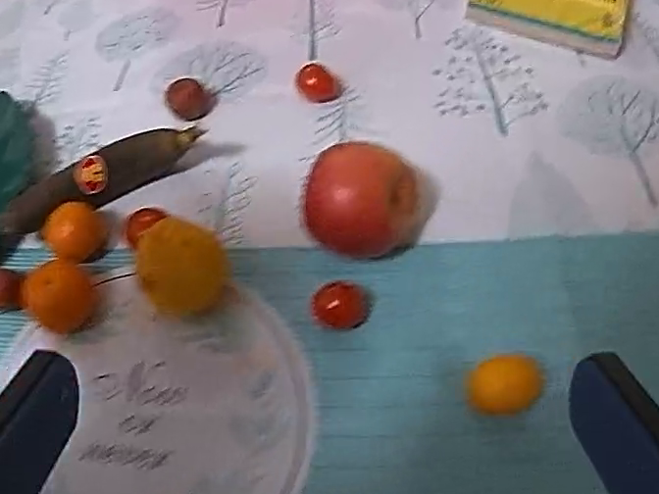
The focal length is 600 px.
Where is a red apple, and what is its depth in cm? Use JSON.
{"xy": [362, 191], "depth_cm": 31.8}
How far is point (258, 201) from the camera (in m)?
0.39
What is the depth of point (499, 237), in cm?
35.6
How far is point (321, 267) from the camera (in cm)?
35.7
